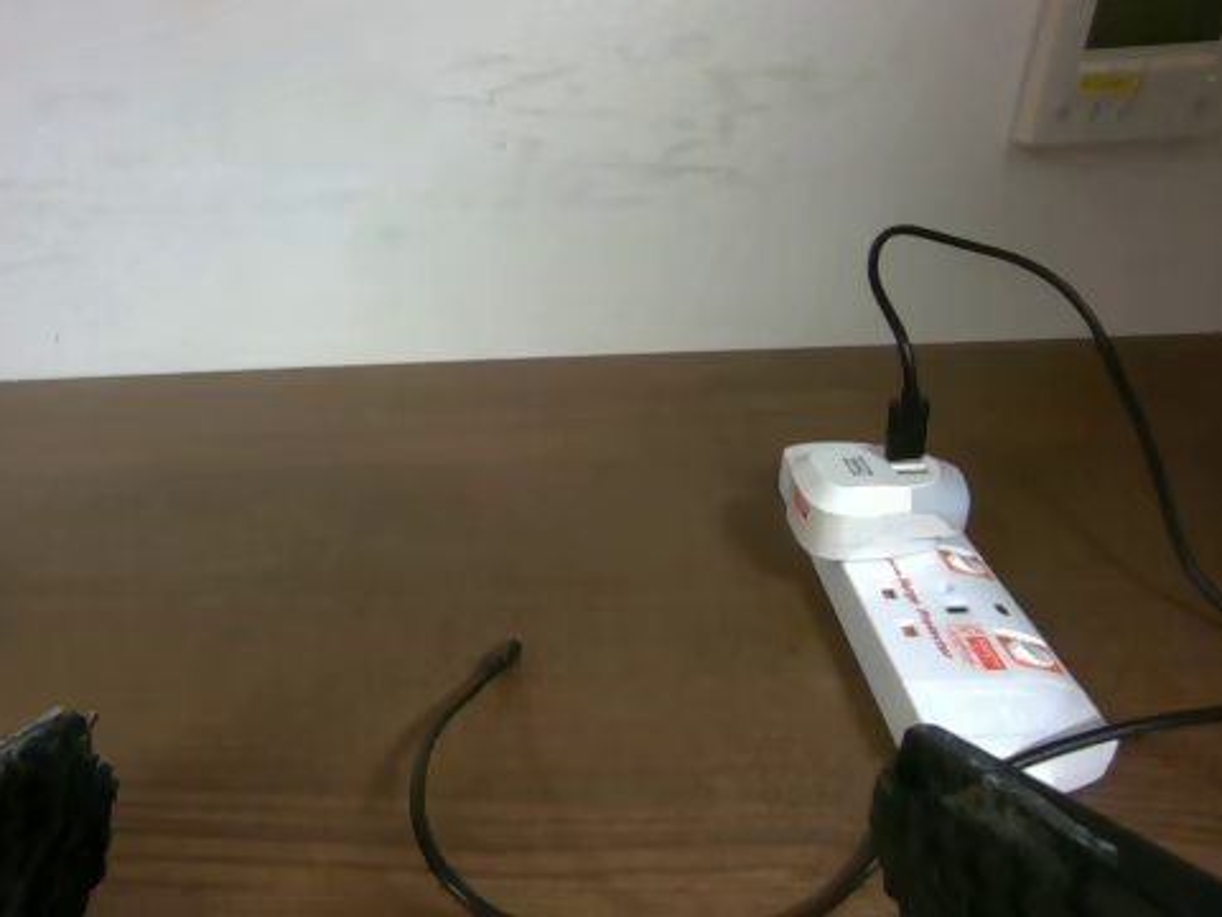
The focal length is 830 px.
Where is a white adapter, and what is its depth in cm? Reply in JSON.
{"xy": [968, 676], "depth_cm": 29.4}
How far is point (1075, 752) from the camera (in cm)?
26.9
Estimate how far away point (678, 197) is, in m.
0.57
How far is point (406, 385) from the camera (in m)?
0.59
